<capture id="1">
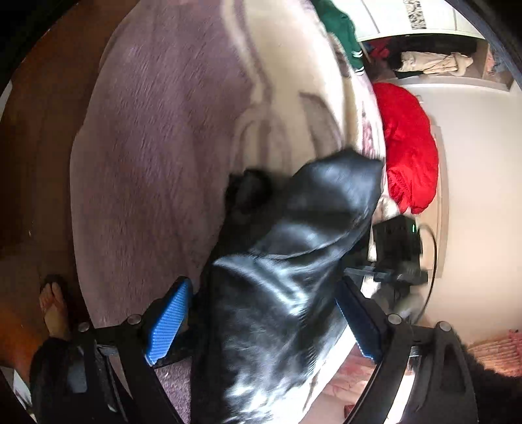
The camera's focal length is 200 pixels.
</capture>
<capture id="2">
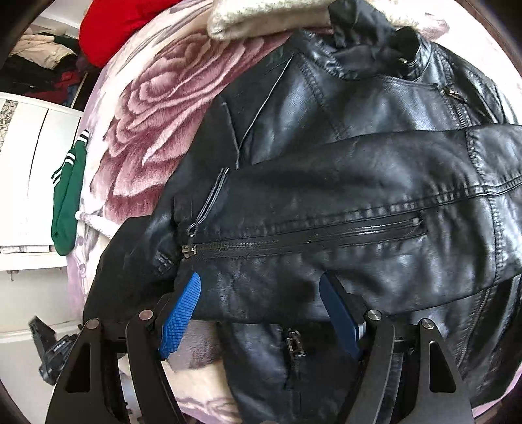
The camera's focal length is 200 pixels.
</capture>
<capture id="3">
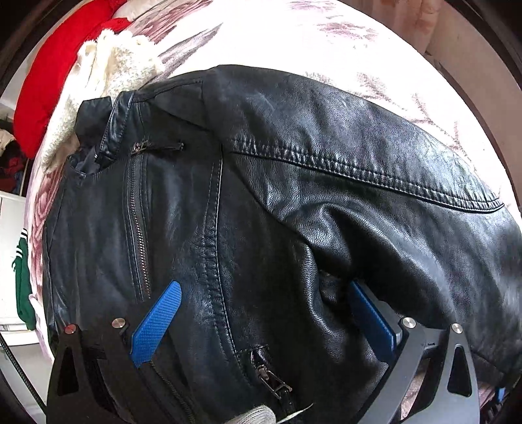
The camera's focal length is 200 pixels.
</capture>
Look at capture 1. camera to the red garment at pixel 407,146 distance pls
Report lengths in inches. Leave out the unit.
37.2
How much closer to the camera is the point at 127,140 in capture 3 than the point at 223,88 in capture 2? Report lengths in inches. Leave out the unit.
2.0
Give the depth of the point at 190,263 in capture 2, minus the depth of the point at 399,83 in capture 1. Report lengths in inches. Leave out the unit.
-43.1
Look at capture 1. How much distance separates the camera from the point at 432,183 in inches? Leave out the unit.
42.3
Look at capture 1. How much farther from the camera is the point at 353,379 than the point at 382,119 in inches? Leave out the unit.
5.7
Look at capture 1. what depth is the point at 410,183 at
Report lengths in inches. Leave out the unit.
40.4
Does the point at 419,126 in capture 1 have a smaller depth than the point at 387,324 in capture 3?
Nope
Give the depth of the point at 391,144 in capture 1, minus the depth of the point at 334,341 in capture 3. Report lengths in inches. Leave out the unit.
34.4
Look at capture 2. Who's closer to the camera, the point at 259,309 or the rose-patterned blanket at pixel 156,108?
point at 259,309
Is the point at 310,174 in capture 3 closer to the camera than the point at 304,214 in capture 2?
Yep
